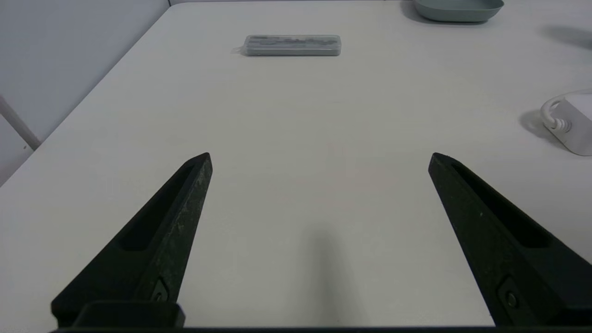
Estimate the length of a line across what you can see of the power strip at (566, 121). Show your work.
Real span ≈ 4.9 cm
Edges: (566, 93), (566, 148)
Span in pixels = 148 - 93 = 55 px
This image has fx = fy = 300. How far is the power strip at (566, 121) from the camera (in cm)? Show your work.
Distance = focal length · real span / span in pixels = 300 · 4.9 / 55 = 26.7 cm
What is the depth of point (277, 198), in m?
0.223
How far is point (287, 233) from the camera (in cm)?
20.2
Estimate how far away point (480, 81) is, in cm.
33.8
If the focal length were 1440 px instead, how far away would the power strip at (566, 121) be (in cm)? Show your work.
Distance = focal length · real span / span in pixels = 1440 · 4.9 / 55 = 128.3 cm
